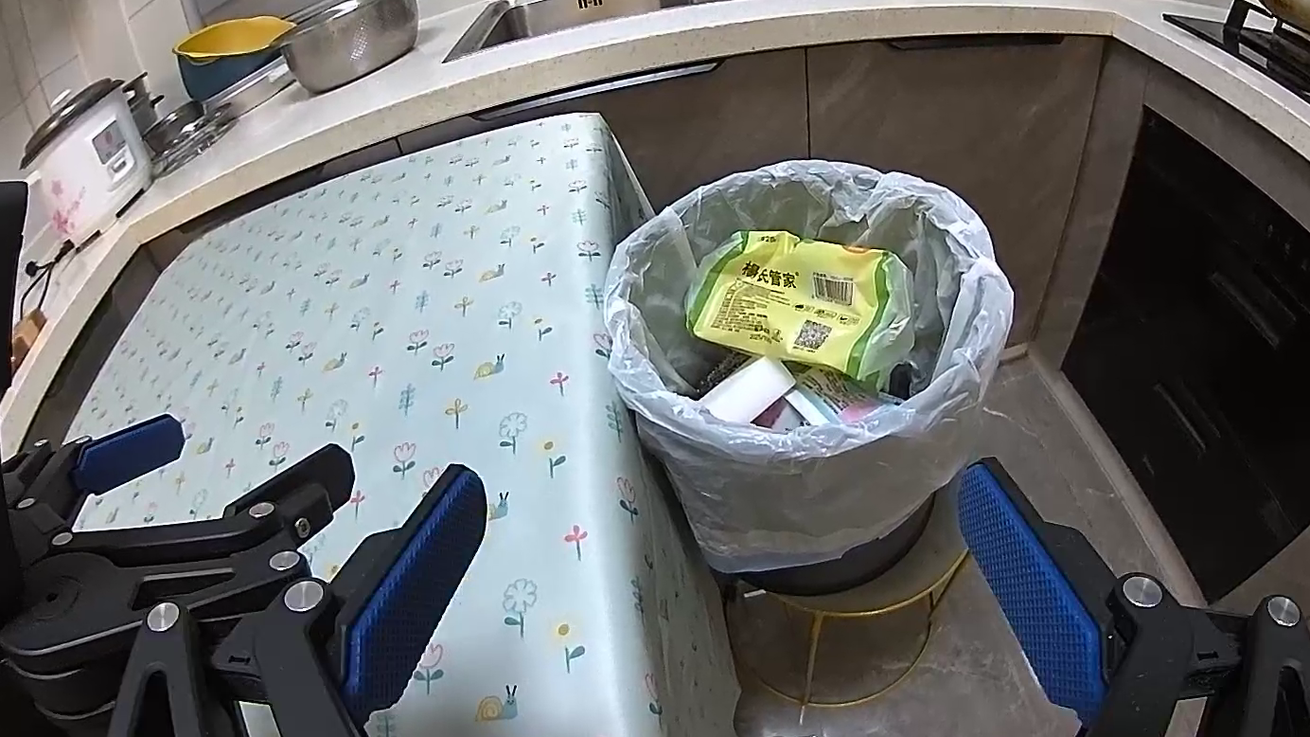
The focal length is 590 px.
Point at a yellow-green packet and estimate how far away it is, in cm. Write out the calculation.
Pixel: (796, 301)
Edges: (786, 363), (824, 241)
Size in pixels = √((824 - 786)² + (363 - 241)²) = 128 px
Physical size ≈ 8.9 cm
Distance from the camera = focal length · physical size / size in pixels = 590 · 8.9 / 128 = 41.0 cm
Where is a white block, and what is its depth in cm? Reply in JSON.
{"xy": [749, 386], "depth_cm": 42.2}
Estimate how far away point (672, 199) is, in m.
0.76
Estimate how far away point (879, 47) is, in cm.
66.8
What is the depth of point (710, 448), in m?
0.29
